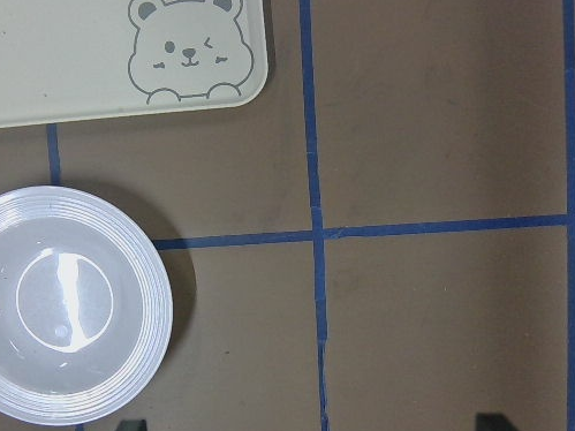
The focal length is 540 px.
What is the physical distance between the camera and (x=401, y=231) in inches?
20.09

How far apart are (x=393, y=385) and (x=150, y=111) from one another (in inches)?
13.80

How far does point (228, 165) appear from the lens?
1.655ft

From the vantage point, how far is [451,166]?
505mm

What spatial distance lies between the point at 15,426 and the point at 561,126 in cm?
60.4

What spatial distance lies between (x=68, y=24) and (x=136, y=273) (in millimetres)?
236

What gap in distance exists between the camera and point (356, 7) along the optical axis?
49.3 cm

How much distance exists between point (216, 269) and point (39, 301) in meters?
0.17

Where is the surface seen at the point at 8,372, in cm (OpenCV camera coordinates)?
(-26.3, 14.9, 49.2)

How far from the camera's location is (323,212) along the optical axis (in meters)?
0.51

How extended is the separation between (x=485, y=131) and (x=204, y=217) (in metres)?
0.27

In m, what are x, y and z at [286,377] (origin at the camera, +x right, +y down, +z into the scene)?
(-0.001, 0.159, 0.521)

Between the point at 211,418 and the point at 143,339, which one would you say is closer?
the point at 143,339

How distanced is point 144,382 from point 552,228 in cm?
40.8

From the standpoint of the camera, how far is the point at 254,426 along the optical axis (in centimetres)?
52.5

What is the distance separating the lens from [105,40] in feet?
1.61

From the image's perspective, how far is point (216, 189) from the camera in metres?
0.51

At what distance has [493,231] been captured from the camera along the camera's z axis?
1.674ft

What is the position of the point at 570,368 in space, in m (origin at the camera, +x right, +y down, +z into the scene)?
(0.274, 0.148, 0.522)
